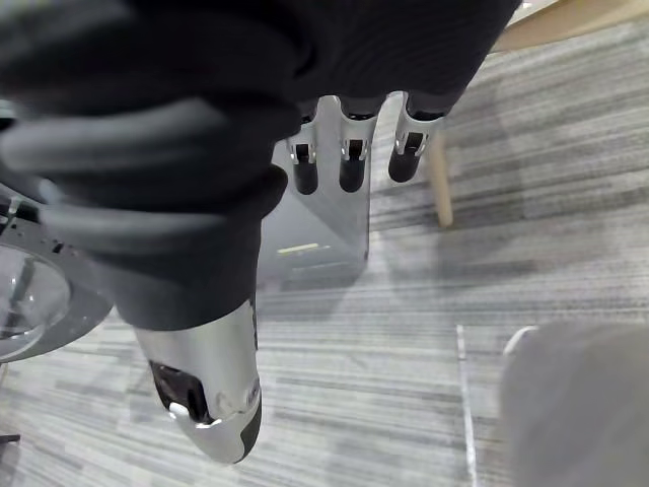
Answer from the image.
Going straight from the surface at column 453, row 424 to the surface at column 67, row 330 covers 32.6 inches.
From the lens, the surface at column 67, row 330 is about 27.7 inches away.
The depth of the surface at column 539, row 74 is 24.8 inches.
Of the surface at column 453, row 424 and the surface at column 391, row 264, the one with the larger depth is the surface at column 391, row 264.
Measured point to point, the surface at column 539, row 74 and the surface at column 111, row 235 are 33.3 inches apart.
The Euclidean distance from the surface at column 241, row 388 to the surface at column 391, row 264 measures 24.6 inches.
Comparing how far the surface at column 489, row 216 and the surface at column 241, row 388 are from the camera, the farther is the surface at column 489, row 216.
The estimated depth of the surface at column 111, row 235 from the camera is 1.9 inches.
